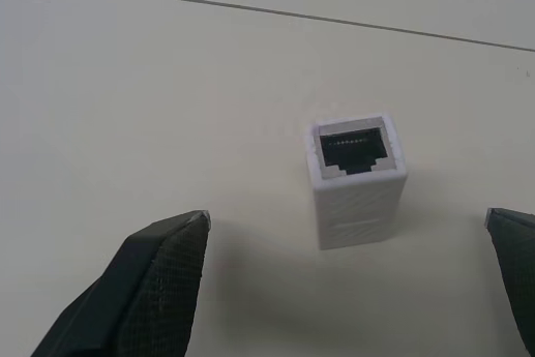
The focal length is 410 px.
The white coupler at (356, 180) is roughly 0.8 in across.
